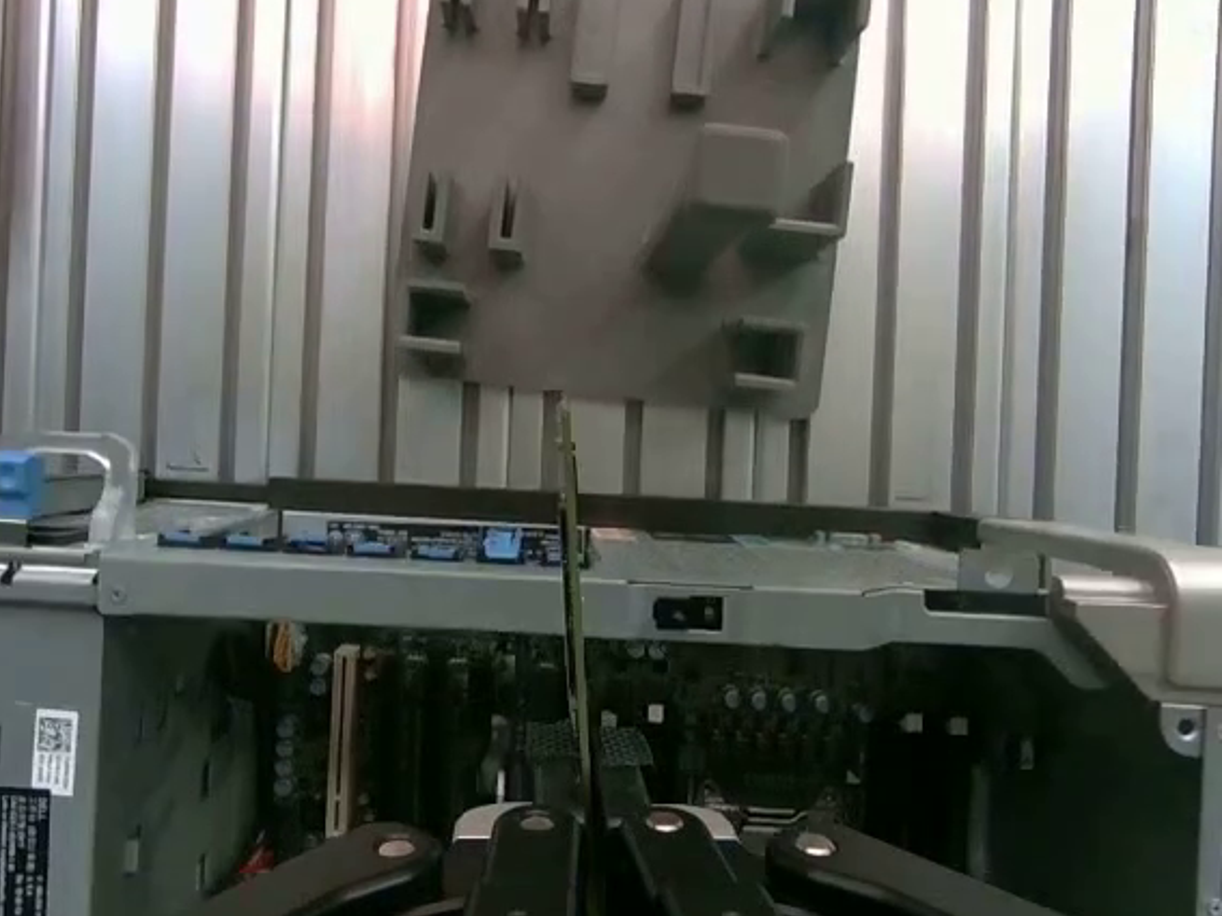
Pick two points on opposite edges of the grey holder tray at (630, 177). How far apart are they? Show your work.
Real size ≈ 20.1 cm
Edges: (414, 140), (849, 186)
Apparent size = √((849 - 414)² + (186 - 140)²) = 437 px
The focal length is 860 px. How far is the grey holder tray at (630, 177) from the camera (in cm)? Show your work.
Distance = focal length · real size / apparent size = 860 · 20.1 / 437 = 39.6 cm
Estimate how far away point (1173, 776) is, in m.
0.258
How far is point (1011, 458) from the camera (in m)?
0.407
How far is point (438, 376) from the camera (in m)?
0.412
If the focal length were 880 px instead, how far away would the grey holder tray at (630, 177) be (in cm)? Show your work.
Distance = focal length · real size / apparent size = 880 · 20.1 / 437 = 40.5 cm
